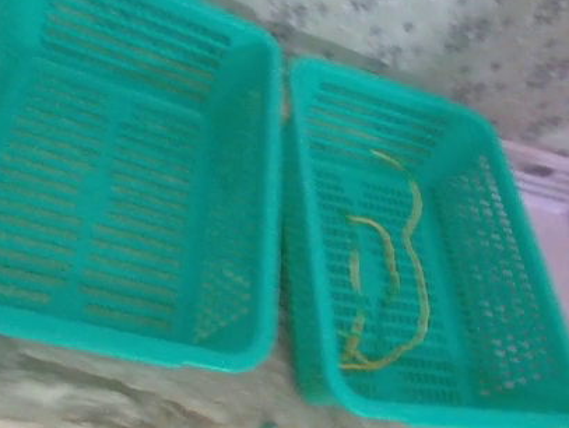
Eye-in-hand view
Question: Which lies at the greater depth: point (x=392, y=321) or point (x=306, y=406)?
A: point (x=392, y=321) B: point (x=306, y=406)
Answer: A: point (x=392, y=321)

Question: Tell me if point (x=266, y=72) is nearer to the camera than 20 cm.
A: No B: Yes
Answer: A: No

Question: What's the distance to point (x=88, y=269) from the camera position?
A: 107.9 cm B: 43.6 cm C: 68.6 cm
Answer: B: 43.6 cm

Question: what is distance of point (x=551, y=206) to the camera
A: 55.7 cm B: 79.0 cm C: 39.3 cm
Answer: B: 79.0 cm

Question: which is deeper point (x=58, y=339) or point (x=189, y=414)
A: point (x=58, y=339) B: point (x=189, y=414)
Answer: B: point (x=189, y=414)

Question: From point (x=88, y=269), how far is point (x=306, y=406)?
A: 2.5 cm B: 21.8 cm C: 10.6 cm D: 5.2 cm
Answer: B: 21.8 cm

